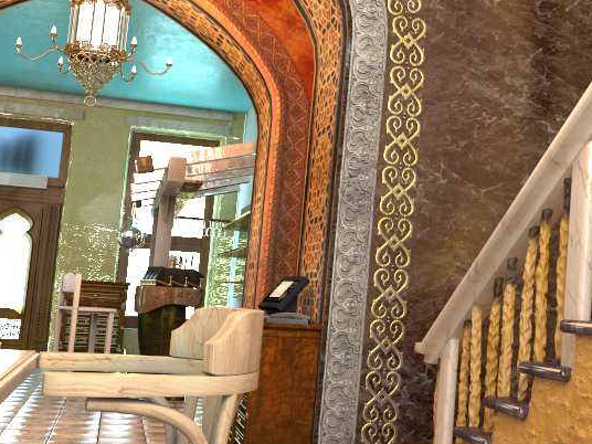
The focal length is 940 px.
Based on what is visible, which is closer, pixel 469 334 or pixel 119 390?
pixel 119 390

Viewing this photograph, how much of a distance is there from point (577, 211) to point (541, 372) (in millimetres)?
674

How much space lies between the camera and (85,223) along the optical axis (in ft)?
54.8

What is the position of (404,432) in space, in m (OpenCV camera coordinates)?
(0.76, 1.39, 6.20)

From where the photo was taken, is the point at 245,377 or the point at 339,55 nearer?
the point at 245,377

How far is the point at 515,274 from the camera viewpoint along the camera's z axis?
4.43m

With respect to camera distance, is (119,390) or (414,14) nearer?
(119,390)

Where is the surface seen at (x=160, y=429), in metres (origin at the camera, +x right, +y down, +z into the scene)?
(-1.11, 1.80, 8.41)

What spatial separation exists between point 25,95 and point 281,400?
11814mm

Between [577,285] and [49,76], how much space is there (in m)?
13.1

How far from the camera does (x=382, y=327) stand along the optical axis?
6.22m

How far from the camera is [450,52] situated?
6422 mm

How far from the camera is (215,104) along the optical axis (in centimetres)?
1662

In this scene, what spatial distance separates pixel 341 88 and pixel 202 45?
22.1 ft

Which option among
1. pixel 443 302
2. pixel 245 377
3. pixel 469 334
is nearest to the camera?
pixel 245 377

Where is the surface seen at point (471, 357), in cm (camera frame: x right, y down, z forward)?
(92, 70, 480)

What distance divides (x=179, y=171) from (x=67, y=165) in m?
7.24

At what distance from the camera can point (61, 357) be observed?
115 inches

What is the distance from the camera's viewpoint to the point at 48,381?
2.25m

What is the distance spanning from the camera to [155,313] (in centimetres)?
1059

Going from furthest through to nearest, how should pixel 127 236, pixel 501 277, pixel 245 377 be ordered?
1. pixel 127 236
2. pixel 501 277
3. pixel 245 377

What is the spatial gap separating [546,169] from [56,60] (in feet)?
37.8

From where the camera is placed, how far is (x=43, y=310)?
16654 millimetres
